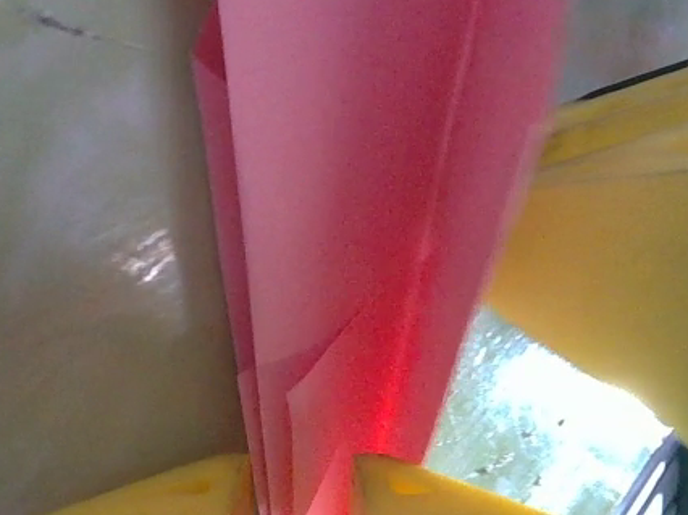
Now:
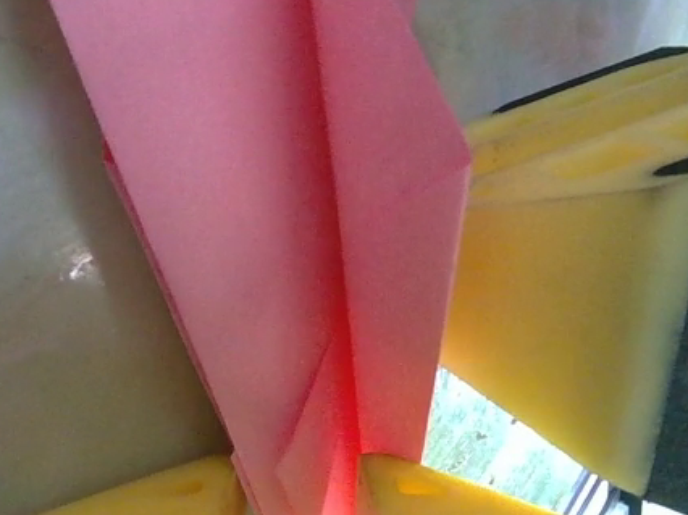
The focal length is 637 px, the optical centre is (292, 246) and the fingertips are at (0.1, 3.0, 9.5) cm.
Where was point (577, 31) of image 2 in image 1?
[629, 39]
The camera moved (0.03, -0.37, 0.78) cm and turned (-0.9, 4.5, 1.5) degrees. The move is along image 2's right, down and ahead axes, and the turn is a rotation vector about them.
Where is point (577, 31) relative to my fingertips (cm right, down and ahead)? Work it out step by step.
Same point in image 1: (629, 39)
Lens distortion: small, but the shift is too small to rely on once the turn is undone
Estimated depth ≈ 15.1 cm
Right of the camera = (x − centre x) × depth ÷ focal length = (577 − 292) × 15.1 ÷ 637 = 6.8 cm
Down from the camera = (y − centre y) × depth ÷ focal length = (31 − 246) × 15.1 ÷ 637 = -5.1 cm
From the fingertips = (right, down, depth) − fingertips = (6.8, -5.1, 15.1) − (0.1, 3.0, 9.5) = (6.7, -8.1, 5.6) cm
Between the fingers? no
